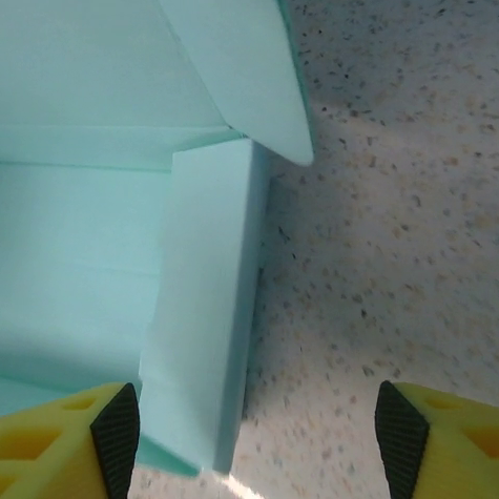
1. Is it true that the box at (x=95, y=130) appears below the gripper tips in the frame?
No.
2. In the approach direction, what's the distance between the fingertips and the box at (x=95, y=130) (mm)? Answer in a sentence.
To be level with the box, the gripper must still advance 75 mm.
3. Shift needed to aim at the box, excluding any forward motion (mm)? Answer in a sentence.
Before approaching the box, the arm must first move 55 mm to the left and 47 mm up.
